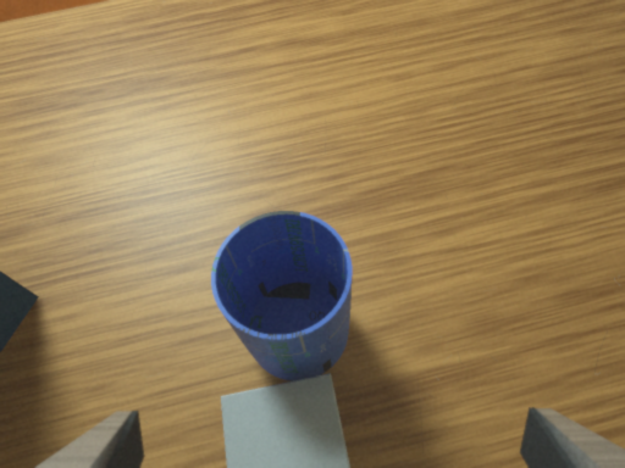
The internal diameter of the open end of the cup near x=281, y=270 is 5.5 cm.
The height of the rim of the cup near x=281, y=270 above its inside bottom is 7.2 cm.
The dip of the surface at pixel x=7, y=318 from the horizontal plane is 90 deg.
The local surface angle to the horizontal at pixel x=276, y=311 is 0 deg.
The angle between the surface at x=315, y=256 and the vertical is 1 deg.
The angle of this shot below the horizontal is 60 deg.
